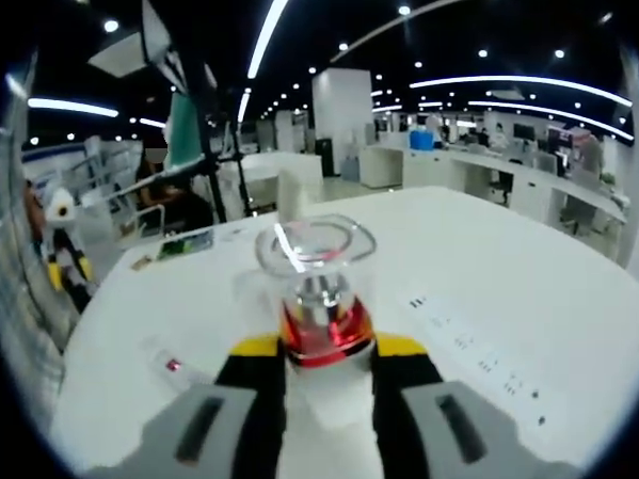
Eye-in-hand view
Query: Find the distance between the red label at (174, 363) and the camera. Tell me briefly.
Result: Somewhere near 0.16 m.
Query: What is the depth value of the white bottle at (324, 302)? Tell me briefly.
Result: I'd estimate 0.07 m.
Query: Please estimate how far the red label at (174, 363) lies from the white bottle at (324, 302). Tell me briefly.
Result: 0.20 m or so.
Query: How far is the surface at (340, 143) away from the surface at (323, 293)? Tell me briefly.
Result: Somewhere around 4.65 m.
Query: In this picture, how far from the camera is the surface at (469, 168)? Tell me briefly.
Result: Roughly 2.09 m from the viewpoint.
